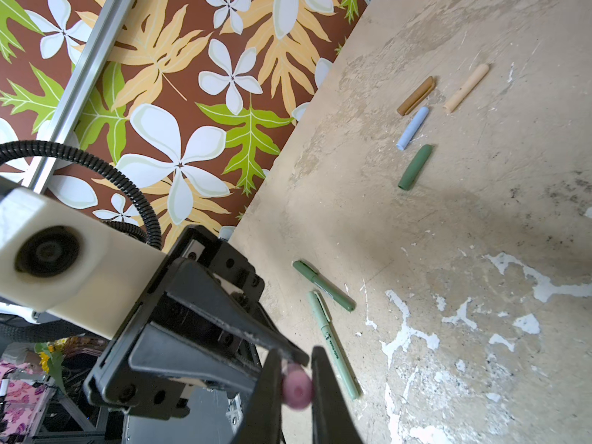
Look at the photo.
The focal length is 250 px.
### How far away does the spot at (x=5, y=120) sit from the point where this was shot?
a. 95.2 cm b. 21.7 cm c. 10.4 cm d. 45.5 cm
d

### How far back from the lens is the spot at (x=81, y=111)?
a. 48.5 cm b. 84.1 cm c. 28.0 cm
a

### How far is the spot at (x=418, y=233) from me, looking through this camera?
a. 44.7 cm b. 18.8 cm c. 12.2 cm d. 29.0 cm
d

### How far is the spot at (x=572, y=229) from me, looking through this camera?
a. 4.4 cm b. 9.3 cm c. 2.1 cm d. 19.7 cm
d

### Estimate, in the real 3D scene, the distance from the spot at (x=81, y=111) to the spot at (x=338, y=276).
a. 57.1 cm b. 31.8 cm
a

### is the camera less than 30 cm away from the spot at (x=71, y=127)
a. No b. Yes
a

